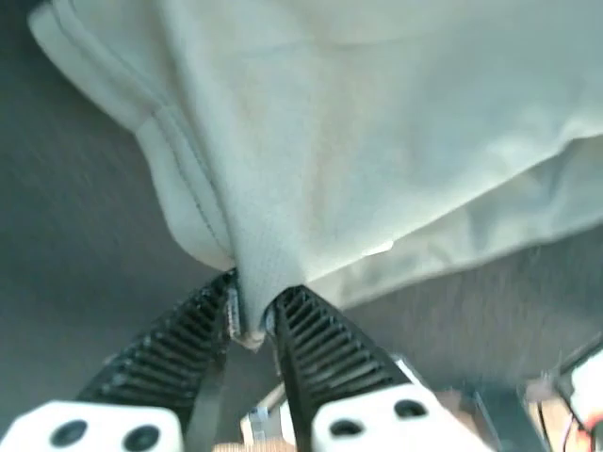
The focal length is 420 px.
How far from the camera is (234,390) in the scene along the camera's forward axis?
262 mm

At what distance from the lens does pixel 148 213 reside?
208 millimetres

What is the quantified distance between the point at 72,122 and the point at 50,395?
172 mm

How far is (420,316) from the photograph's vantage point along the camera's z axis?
0.801ft

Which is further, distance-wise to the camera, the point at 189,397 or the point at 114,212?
the point at 114,212

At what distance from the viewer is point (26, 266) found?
218mm

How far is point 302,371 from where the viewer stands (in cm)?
9.7

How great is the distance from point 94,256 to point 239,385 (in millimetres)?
115

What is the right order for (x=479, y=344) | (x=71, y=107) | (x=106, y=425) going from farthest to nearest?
(x=479, y=344) > (x=71, y=107) > (x=106, y=425)

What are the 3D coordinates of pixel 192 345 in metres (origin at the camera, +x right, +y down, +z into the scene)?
(-0.026, 0.029, 0.103)

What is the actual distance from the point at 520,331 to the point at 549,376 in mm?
47

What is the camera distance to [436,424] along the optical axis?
0.080 metres

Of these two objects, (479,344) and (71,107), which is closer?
(71,107)

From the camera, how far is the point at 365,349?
3.98 inches

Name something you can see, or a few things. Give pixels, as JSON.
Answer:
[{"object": "grey shirt", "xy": [377, 141]}]

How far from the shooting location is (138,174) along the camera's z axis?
0.200 metres

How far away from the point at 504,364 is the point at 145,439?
24.6 cm

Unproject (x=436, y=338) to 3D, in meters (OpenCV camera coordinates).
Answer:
(0.080, 0.067, 0.251)
